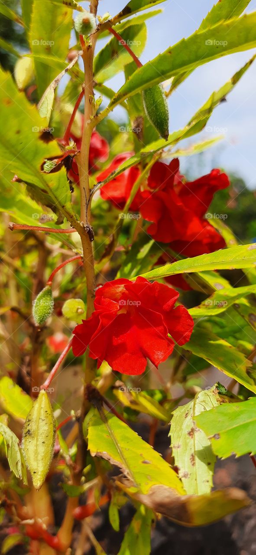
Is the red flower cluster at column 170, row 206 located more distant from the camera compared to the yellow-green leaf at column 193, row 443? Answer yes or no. yes
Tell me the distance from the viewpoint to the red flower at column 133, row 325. 18.8 cm
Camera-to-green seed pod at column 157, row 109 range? 19.4 cm
